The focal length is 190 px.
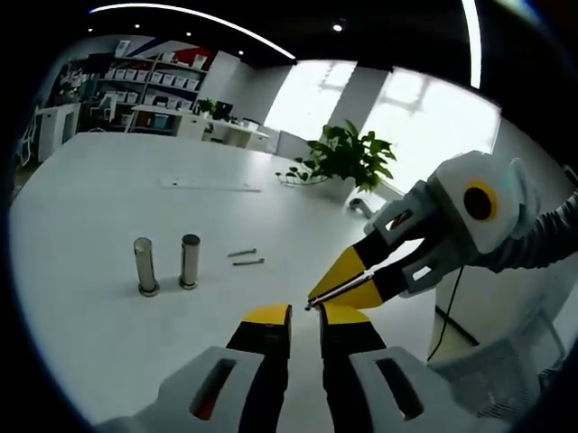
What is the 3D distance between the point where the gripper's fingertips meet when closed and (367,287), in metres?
0.045

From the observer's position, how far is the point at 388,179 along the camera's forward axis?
231.1 centimetres

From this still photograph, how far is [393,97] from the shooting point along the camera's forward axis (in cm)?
212.6

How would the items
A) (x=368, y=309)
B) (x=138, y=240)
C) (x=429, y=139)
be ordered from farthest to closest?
1. (x=429, y=139)
2. (x=368, y=309)
3. (x=138, y=240)

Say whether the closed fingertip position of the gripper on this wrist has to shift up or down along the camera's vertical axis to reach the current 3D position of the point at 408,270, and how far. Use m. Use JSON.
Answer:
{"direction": "up", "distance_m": 0.023}

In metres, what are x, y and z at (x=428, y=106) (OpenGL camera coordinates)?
(1.713, 1.543, -1.812)

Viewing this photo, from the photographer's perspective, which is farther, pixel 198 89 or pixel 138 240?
pixel 198 89

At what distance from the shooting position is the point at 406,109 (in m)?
2.025

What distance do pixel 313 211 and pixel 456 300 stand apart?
2.326 meters

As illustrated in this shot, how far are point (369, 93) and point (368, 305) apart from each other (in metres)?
3.112

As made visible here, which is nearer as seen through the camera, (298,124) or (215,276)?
(215,276)

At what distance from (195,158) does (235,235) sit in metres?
0.444

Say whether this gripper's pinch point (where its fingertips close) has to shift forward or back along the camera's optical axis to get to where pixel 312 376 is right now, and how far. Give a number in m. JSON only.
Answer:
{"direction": "forward", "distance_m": 0.035}

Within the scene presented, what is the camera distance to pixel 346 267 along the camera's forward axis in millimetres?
129

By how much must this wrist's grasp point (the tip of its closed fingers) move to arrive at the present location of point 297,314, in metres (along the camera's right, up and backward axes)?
(-0.008, -0.061, -0.110)

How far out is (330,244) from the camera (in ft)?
1.448

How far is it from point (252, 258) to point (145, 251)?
17.2cm

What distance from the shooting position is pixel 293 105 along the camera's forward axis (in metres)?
3.447

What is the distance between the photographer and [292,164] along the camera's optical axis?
123.9 centimetres

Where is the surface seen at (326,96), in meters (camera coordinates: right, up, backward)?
(0.460, 2.292, -2.946)

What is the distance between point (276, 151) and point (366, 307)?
1642 millimetres

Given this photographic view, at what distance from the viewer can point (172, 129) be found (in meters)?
3.107

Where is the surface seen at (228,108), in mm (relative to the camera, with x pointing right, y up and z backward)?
(-1410, 2196, -3076)

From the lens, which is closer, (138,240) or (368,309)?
(138,240)

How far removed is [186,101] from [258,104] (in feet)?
6.260

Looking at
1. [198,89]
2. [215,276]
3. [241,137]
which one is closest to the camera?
[215,276]

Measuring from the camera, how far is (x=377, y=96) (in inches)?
87.51
